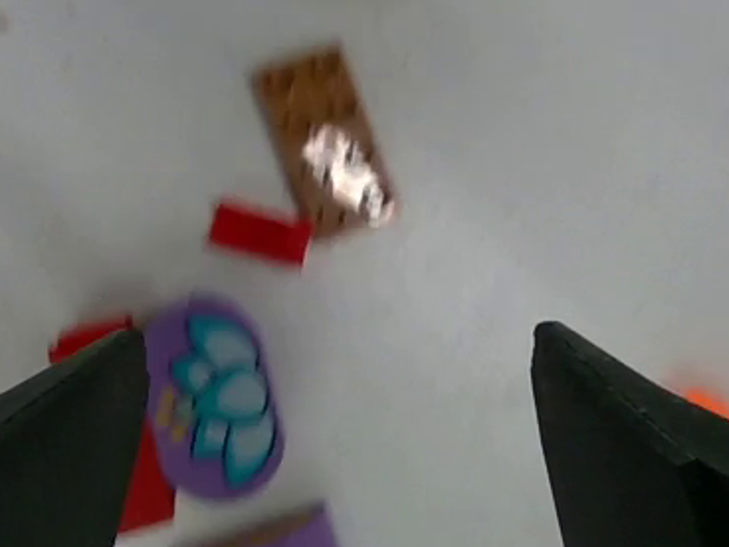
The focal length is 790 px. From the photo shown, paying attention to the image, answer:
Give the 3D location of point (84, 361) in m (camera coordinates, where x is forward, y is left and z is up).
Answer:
(0.121, 0.043, -0.014)

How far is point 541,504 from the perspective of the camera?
0.979 feet

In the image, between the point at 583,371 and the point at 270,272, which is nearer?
the point at 583,371

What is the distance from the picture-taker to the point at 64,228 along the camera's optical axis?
257 mm

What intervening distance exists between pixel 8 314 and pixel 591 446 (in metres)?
0.205

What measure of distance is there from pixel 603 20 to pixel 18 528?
273mm

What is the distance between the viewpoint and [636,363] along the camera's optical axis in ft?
1.000

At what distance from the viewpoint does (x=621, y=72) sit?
0.979ft

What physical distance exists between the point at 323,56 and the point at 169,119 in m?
0.056

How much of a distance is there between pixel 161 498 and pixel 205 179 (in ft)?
0.340

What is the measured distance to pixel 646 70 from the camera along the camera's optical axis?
301 millimetres

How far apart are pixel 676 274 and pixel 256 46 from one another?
183 millimetres

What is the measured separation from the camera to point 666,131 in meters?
0.304

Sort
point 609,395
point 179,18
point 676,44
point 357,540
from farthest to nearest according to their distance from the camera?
point 676,44 → point 357,540 → point 179,18 → point 609,395

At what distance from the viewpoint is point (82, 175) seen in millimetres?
257

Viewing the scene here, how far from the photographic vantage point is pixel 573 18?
293mm

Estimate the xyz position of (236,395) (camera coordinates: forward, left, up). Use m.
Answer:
(0.241, 0.039, -0.037)

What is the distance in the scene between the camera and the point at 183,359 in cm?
23.6

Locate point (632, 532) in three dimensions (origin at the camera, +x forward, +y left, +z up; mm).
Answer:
(94, -32, -31)

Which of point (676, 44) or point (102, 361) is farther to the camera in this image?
point (676, 44)

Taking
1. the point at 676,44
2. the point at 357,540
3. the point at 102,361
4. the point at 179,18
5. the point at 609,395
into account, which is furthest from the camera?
the point at 676,44

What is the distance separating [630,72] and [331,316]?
0.149m

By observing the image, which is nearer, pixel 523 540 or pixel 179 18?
pixel 179 18
